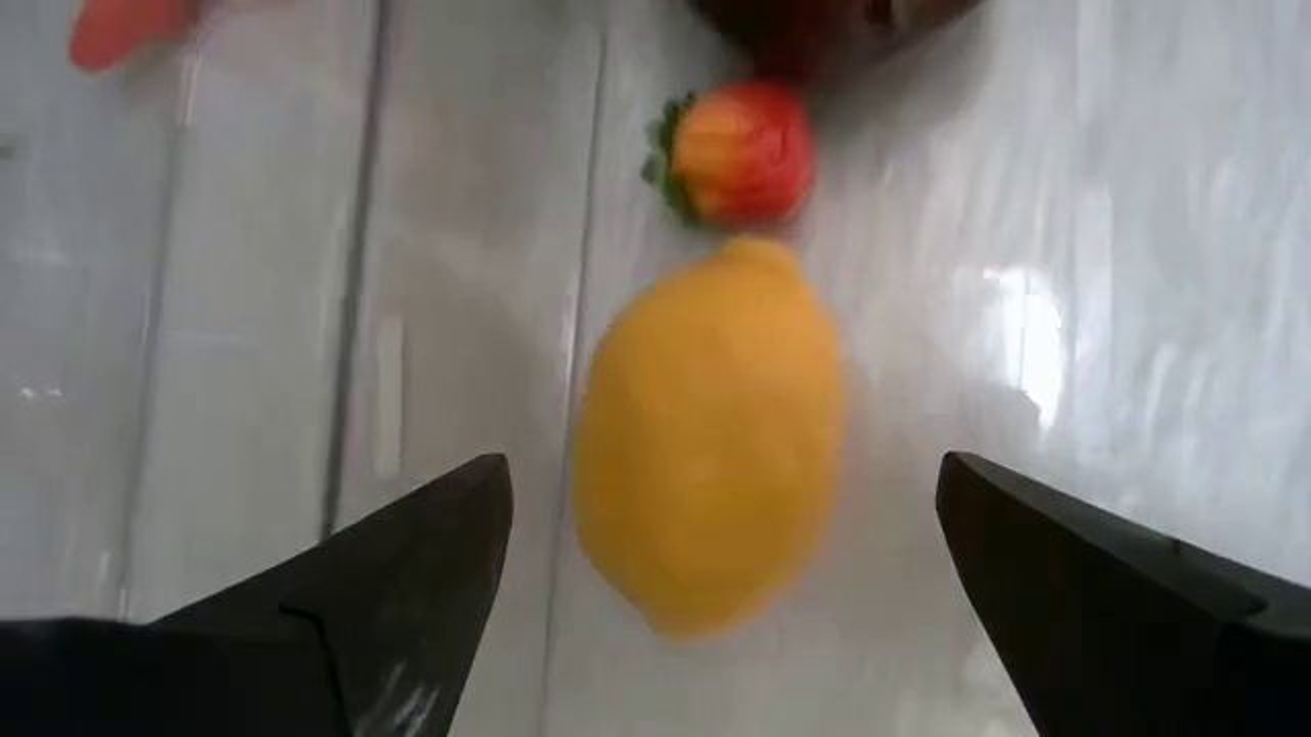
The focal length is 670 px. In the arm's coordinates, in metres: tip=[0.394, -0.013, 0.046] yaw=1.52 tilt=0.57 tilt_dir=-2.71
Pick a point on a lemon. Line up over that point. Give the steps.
Lemon: pixel (709, 428)
Spot straight below the gripper: (724, 487)
Offset right in the image ≈ -0.002 m
Offset up in the image ≈ 0.009 m
Image right, in the arm's axes = (cos(yaw), sin(yaw)) = (cos(1.52), sin(1.52)) = (0.051, 0.999)
Image up, in the arm's axes = (-sin(yaw), cos(yaw)) = (-0.999, 0.051)
Move = offset right · image right + offset up · image up = -0.002 · (0.051, 0.999) + 0.009 · (-0.999, 0.051) = (-0.009, -0.002) m
Target = tip + move = (0.394, -0.013) + (-0.009, -0.002) = (0.385, -0.015) m
Length of the move = √((-0.009)² + (-0.002)²) = 0.009 m
Lined up before moving (within 0.02 m)? 0.009 < 0.02, so yes
